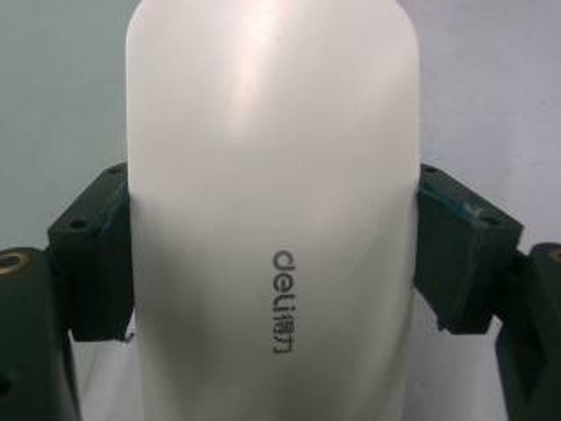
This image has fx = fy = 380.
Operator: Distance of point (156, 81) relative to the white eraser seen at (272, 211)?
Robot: 3.5 cm
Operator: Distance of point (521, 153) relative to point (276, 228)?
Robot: 11.6 cm
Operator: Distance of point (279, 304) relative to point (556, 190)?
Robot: 11.8 cm
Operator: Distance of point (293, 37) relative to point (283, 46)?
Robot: 0.3 cm
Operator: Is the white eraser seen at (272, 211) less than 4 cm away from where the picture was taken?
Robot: No
